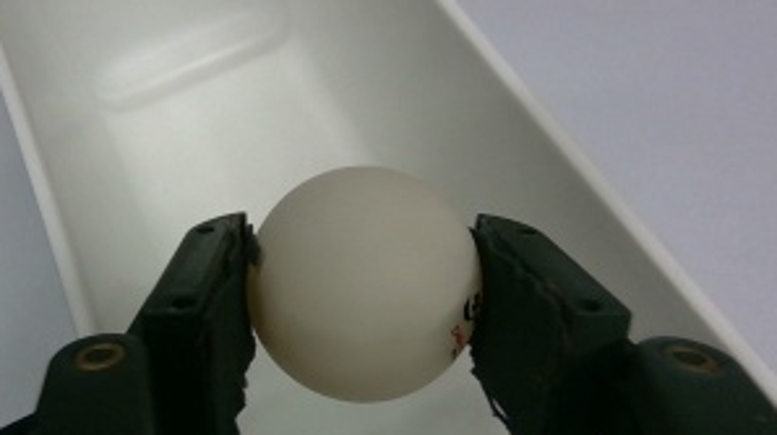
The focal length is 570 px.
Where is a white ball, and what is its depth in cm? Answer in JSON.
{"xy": [366, 337], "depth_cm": 8.5}
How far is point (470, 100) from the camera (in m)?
0.127
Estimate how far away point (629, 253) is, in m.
0.101
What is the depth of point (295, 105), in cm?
22.7
